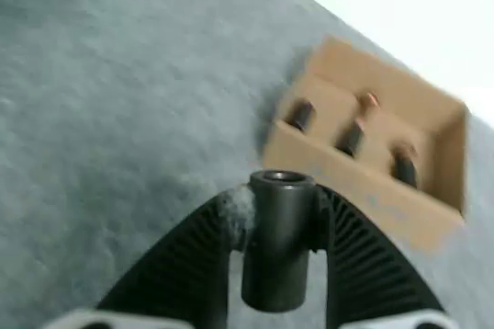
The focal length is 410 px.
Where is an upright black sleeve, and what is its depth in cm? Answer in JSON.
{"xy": [275, 258], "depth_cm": 10.9}
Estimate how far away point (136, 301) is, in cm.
7.5
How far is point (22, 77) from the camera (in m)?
0.316
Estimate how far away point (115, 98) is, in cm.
33.2
